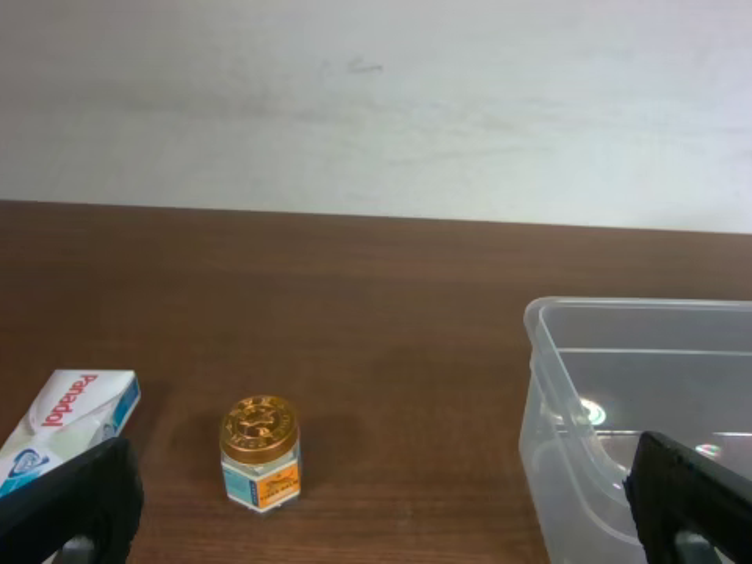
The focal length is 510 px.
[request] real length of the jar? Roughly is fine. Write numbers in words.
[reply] Six centimetres.
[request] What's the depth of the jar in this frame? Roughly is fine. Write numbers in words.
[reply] Twenty-five centimetres.
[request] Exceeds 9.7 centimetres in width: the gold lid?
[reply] No.
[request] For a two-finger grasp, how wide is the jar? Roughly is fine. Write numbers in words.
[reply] Four centimetres.
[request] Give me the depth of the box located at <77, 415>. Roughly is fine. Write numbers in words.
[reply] Twenty-eight centimetres.
